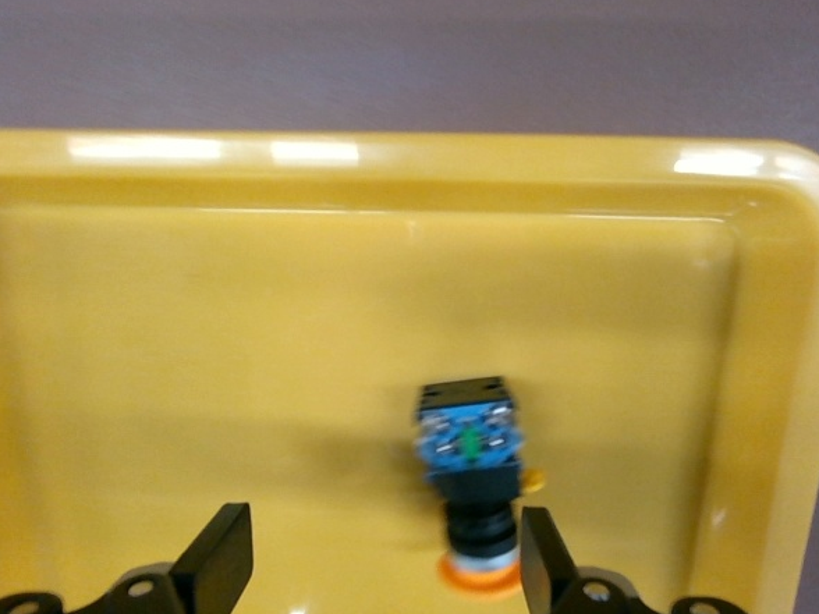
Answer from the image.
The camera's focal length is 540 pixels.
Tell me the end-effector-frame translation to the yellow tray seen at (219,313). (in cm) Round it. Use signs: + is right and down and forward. -7, -6, 5
